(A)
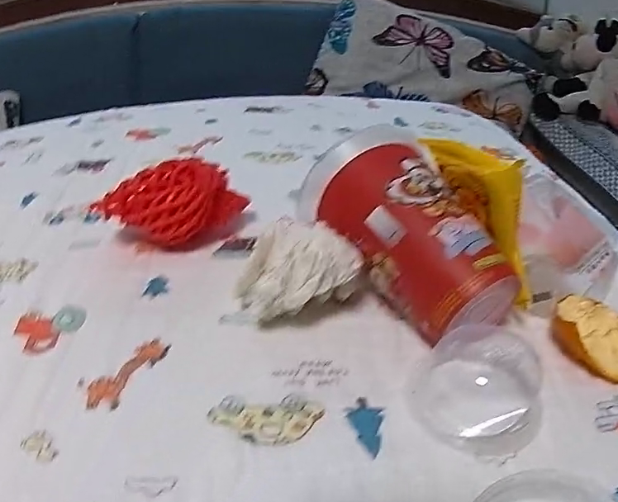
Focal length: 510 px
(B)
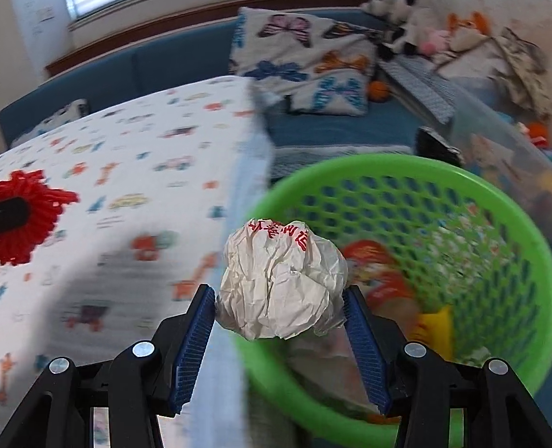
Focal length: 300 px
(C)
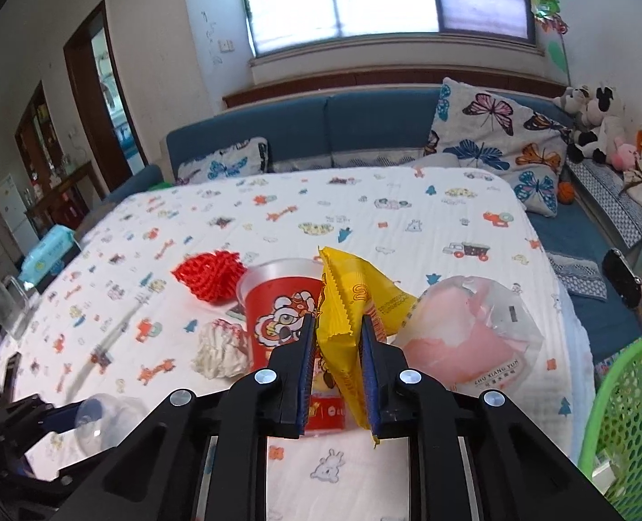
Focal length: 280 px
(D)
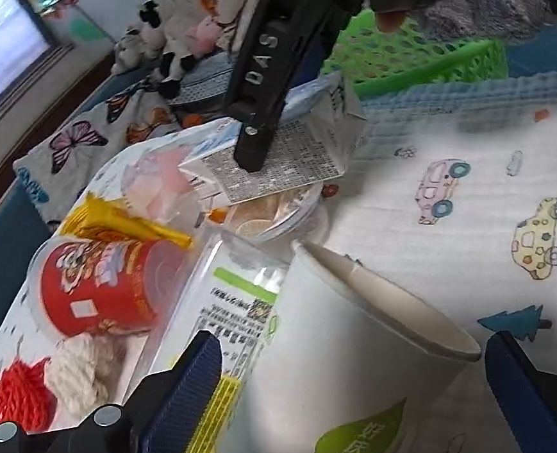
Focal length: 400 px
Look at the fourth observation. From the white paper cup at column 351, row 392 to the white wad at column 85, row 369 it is 21.2 centimetres.
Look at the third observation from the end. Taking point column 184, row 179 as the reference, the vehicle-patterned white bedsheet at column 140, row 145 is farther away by 7.9 centimetres.
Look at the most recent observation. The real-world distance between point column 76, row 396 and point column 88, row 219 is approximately 11.9 centimetres.
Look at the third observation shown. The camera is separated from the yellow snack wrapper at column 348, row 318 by 11.8 centimetres.
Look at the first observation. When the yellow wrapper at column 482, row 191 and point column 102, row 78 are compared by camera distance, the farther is point column 102, row 78.
